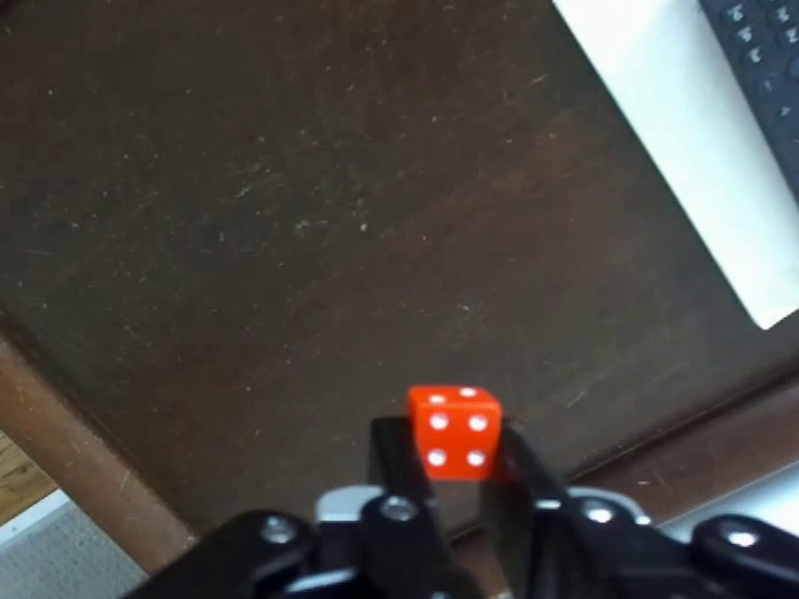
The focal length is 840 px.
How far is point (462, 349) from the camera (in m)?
0.437
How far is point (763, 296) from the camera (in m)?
0.404
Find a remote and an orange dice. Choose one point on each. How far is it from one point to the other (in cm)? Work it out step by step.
Remote: at (773, 0), depth ~ 32.0 cm
Orange dice: at (451, 410), depth ~ 15.8 cm
Gap in the image plane ~ 21.3 cm
Depth gap = 32.0 - 15.8 = 16.2 cm
Distance = sqrt(gap in the image plane**2 + depth gap**2) = sqrt(21.3**2 + 16.2**2) = 26.8 cm
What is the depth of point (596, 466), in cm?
46.4
